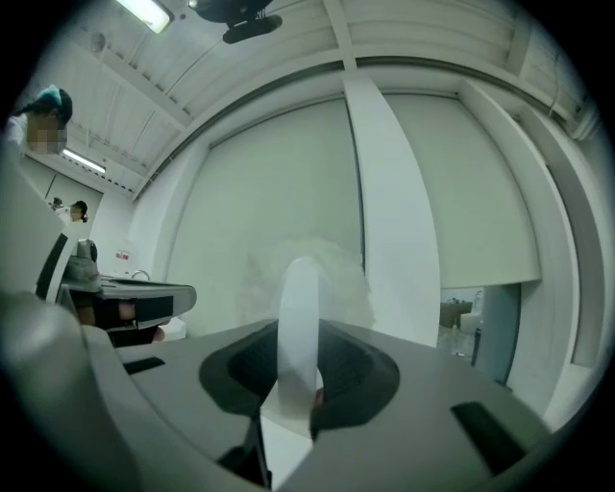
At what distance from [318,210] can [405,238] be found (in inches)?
15.71

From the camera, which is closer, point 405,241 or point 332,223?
point 405,241

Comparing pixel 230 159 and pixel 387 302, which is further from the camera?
pixel 230 159

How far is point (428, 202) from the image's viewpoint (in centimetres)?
37.9

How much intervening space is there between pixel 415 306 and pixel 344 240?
36.2cm

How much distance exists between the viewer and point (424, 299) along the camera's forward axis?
32.6cm

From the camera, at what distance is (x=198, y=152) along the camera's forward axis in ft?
3.75

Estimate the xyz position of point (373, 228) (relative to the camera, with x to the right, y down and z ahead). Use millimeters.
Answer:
(203, -64, 423)

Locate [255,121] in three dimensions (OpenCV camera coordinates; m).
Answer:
(-0.480, -1.170, 1.038)

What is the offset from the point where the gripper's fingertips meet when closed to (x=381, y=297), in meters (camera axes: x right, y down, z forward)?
(0.211, 0.082, 0.262)

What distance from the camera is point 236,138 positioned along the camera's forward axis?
3.588 ft

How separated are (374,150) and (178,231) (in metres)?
1.56

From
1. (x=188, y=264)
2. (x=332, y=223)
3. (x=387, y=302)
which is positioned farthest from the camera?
(x=188, y=264)

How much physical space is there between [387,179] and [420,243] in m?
0.25

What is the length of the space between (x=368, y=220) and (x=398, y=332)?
342mm

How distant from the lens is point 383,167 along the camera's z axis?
0.46 meters

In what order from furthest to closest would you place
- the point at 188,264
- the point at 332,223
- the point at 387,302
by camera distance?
the point at 188,264 > the point at 332,223 > the point at 387,302

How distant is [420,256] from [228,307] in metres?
0.87

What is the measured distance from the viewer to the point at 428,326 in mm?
304

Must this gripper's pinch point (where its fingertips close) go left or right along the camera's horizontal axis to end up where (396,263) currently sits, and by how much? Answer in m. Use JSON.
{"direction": "right", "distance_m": 0.260}

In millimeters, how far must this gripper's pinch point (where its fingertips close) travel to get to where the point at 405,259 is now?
390

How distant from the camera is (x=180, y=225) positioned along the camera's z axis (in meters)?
1.06

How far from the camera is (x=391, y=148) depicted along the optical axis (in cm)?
46.4

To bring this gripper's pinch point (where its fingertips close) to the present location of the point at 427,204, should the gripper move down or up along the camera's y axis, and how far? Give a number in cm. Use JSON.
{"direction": "up", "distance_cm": 19.7}

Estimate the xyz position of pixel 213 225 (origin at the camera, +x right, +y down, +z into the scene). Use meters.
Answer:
(-0.630, -0.159, 0.873)

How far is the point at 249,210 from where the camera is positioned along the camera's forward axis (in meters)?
0.80

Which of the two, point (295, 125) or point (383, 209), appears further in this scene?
point (295, 125)
